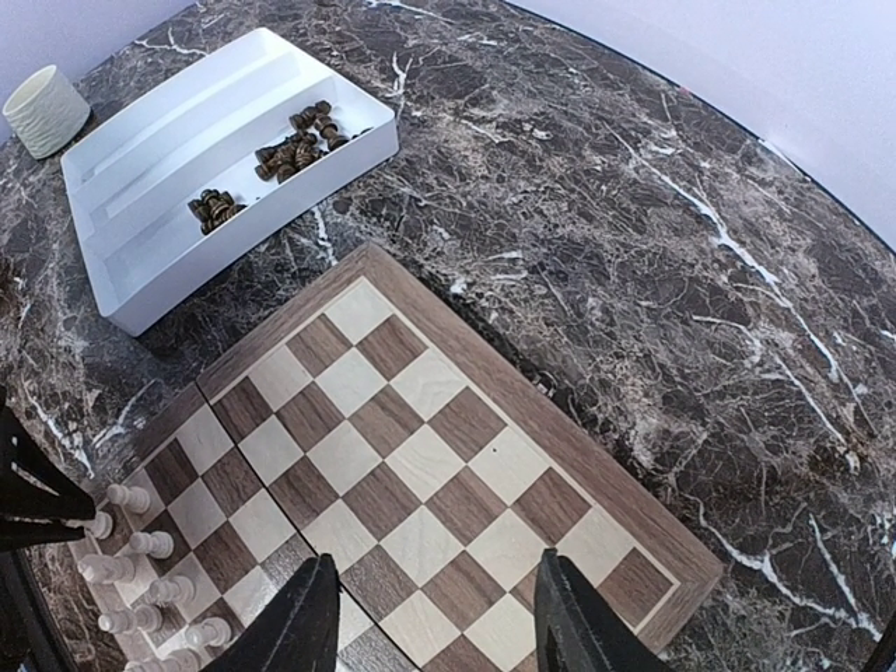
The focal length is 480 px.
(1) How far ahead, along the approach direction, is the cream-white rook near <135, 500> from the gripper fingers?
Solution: Around 4.1 in
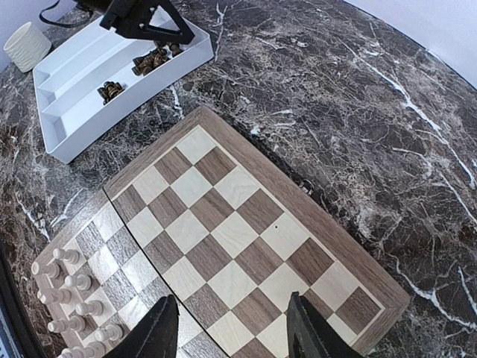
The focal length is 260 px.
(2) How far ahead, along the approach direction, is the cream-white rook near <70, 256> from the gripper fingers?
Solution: Around 3.9 in
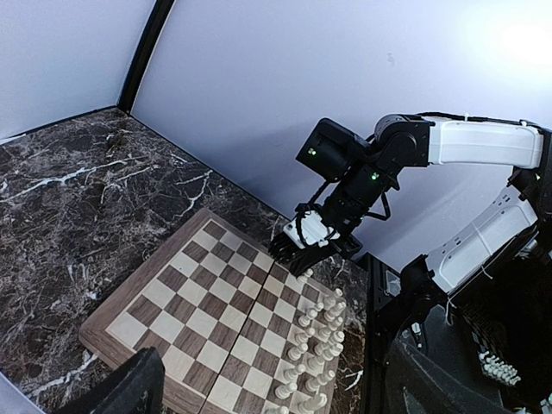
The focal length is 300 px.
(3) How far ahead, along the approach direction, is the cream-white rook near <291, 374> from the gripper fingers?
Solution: Around 5.5 in
